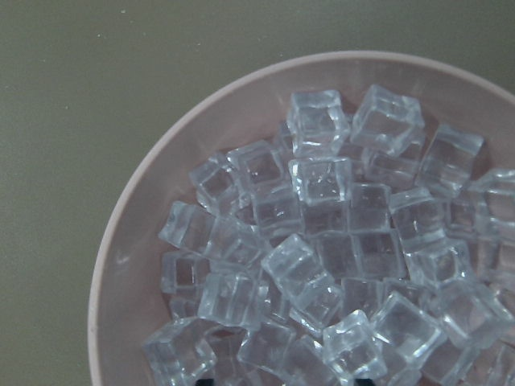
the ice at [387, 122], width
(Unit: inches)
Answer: I'd estimate 1.1 inches.
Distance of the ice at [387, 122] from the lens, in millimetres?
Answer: That's 164 millimetres.
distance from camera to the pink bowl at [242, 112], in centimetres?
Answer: I'd say 16.3 centimetres.
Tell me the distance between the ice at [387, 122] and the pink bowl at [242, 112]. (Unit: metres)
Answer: That's roughly 0.064 metres.
